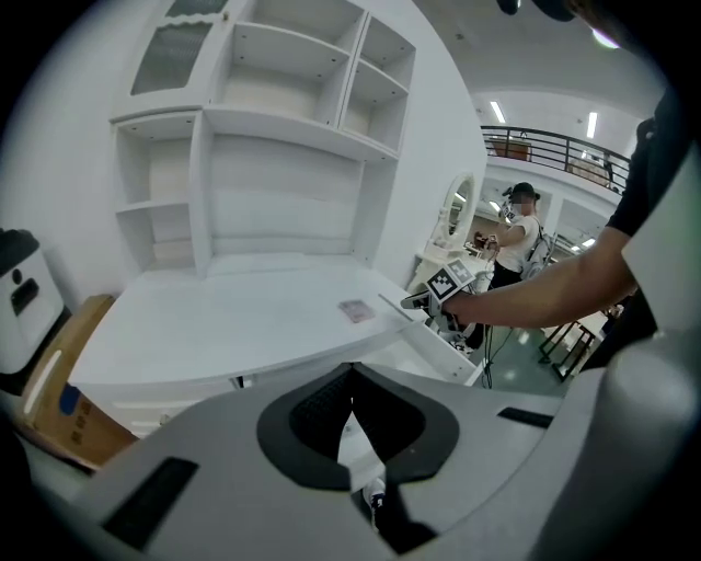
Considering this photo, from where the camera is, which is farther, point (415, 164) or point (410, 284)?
point (410, 284)

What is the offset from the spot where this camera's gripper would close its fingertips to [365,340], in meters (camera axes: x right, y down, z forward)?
(0.031, 0.086, 0.275)

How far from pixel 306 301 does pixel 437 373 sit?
473 mm

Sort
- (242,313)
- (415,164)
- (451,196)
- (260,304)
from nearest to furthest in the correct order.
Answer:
(242,313)
(260,304)
(415,164)
(451,196)

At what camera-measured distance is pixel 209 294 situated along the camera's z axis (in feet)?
1.276

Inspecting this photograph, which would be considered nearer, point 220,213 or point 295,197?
point 220,213

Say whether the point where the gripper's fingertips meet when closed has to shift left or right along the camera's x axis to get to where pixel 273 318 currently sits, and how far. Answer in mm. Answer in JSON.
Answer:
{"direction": "left", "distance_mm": 190}

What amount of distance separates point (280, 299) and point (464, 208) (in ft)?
6.830

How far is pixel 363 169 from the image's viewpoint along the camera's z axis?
2.530ft

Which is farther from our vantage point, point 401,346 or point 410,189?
point 410,189

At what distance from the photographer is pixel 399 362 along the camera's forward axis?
488mm

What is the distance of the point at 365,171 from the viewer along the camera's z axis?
2.500ft

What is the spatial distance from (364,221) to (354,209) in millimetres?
111

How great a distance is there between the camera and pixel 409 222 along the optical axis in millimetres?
1161

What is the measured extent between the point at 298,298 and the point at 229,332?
0.208 metres

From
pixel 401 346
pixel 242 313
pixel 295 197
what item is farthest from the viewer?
pixel 295 197

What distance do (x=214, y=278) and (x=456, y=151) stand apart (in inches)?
73.29

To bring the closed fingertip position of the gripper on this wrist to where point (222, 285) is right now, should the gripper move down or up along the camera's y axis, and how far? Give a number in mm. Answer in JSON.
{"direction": "up", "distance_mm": 44}

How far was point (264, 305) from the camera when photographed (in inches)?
16.12

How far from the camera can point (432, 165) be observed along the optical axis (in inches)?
39.63

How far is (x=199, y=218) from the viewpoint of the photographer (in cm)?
39.9

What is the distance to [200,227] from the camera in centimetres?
41.8

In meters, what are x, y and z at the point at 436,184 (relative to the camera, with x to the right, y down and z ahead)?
(0.697, -0.782, 1.127)

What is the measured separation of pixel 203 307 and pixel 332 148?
0.757 m

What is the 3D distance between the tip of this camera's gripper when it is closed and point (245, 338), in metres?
0.301

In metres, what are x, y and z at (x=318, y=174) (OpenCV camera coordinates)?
(-0.144, -0.501, 0.688)

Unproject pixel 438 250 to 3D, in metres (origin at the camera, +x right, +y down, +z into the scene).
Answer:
(0.797, -0.284, 1.362)
